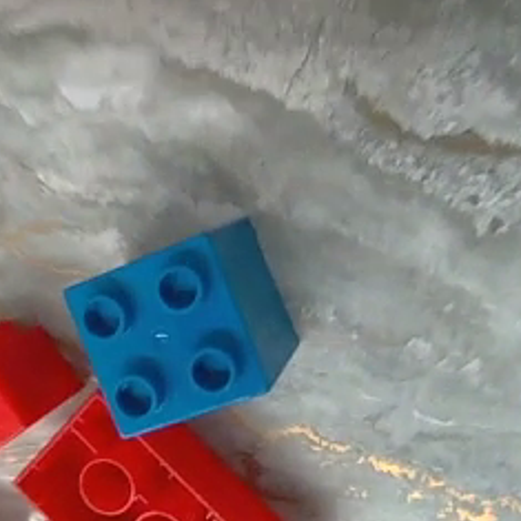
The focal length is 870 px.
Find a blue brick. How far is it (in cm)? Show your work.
Pixel: (187, 333)
Opposite edges: (156, 254), (217, 408)
Span in pixels = √((217 - 156)² + (408 - 254)²) = 166 px
Physical span ≈ 3.1 cm
Depth = focal length · physical span / span in pixels = 870 · 3.1 / 166 = 16.2 cm
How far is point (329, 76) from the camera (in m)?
0.186
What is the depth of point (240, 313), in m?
0.160
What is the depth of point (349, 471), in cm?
19.5
